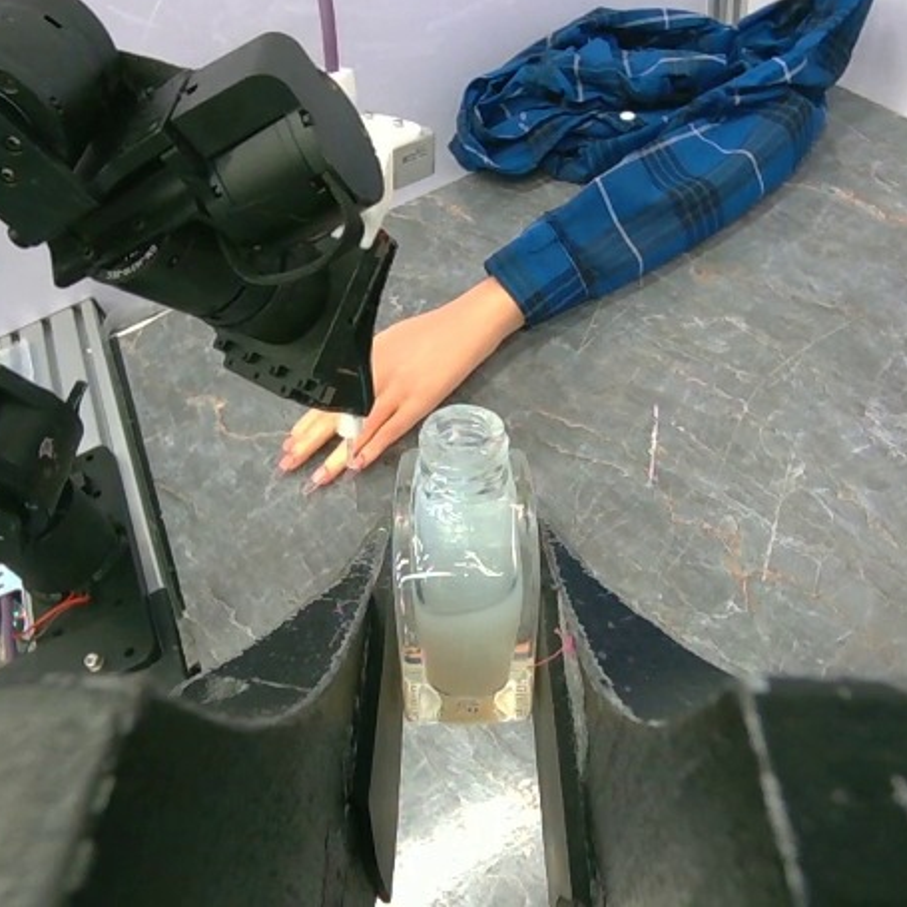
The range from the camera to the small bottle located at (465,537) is 0.11 m.
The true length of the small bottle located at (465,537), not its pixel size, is 0.05 m.
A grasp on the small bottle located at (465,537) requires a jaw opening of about 0.02 m.
